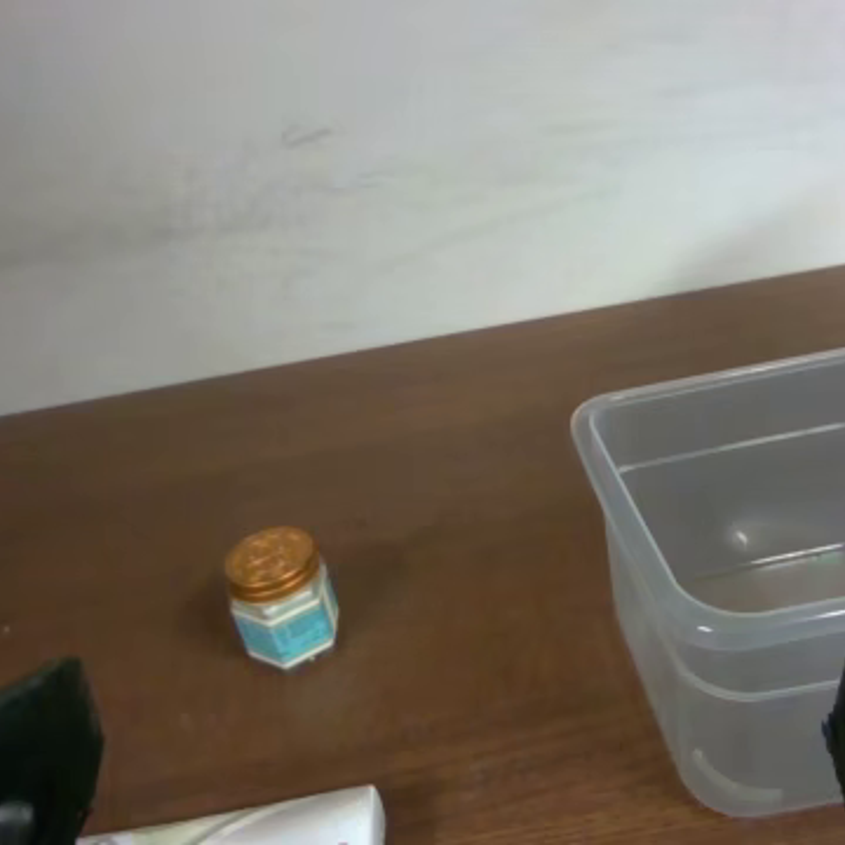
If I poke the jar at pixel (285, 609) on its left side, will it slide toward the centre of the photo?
Yes
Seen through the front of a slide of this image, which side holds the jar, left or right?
Left
